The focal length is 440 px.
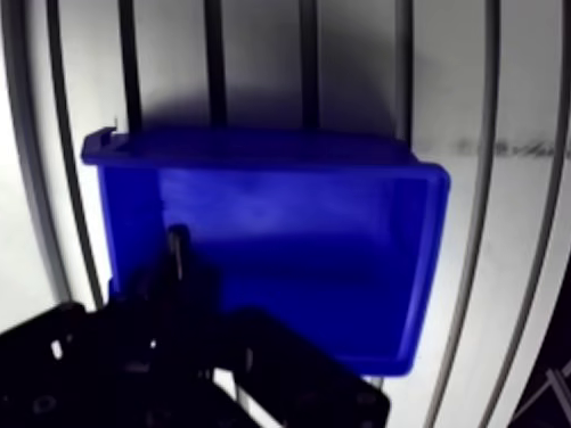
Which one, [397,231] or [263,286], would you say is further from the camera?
[263,286]

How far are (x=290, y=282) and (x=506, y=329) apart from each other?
0.157 meters

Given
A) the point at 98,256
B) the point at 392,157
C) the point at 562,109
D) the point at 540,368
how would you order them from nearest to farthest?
1. the point at 392,157
2. the point at 562,109
3. the point at 98,256
4. the point at 540,368

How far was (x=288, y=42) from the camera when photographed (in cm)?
21.4

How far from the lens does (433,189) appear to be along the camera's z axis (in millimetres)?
166

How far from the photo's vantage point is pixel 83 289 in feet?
0.935

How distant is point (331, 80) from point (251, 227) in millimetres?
95

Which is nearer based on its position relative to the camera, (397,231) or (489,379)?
(397,231)

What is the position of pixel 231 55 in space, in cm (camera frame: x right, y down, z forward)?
(-2.7, -8.4, 21.8)

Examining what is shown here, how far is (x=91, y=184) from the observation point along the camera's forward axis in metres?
0.251

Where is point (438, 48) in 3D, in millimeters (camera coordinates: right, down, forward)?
(81, -87, 208)

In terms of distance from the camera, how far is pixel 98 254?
0.891 ft

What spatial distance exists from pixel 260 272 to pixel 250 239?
0.022 m

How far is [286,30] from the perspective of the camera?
21.2cm

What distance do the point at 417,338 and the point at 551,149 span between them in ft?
0.454

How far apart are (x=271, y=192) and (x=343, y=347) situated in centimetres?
9.3

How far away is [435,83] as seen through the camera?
21.5 cm

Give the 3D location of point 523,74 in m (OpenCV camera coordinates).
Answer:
(0.132, -0.077, 0.207)

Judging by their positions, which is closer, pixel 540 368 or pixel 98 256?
pixel 98 256

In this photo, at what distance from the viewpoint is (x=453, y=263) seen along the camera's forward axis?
0.252 m

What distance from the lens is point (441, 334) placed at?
272mm

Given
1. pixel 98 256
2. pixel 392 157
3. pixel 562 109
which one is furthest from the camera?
pixel 98 256

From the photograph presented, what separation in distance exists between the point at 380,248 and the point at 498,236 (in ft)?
0.248
